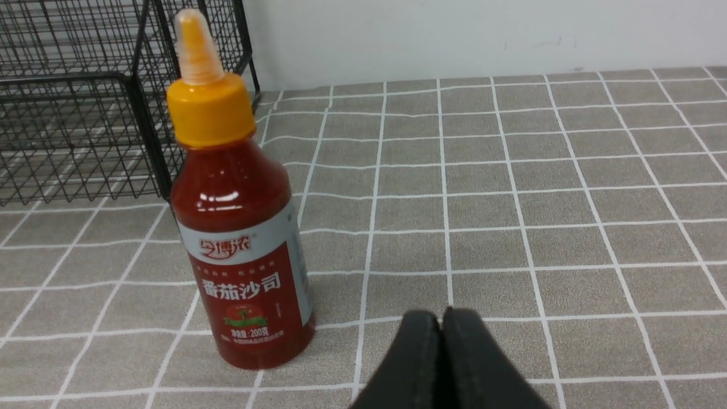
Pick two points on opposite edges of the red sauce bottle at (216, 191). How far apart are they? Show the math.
True span ≈ 5.1 cm
Edges: (171, 206), (284, 170)
Span in pixels = sqrt((284 - 171)^2 + (206 - 170)^2) = 119 px
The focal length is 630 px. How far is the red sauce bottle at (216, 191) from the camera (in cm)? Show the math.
Depth = focal length * true span / span in pixels = 630 * 5.1 / 119 = 27.0 cm
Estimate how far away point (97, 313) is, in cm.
36.2
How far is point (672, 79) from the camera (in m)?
0.574
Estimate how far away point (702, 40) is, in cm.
57.7
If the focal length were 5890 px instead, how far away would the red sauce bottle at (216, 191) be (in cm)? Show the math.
Depth = focal length * true span / span in pixels = 5890 * 5.1 / 119 = 252.4 cm
